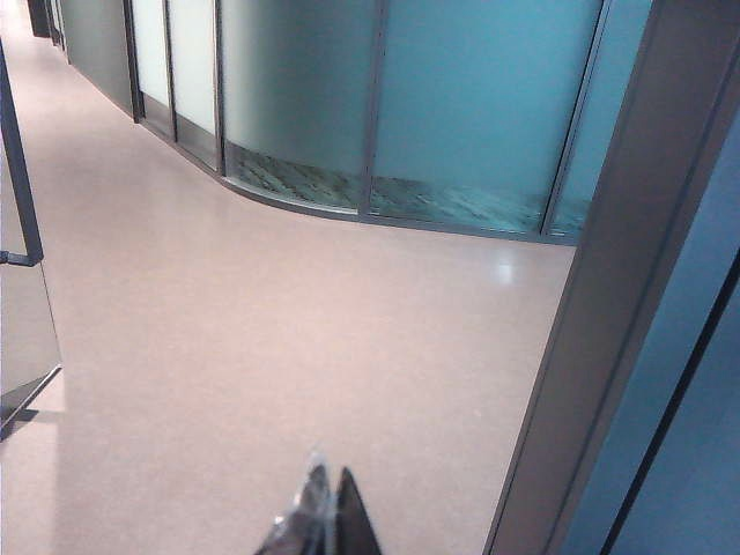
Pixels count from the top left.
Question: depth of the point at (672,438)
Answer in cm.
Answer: 26.5 centimeters

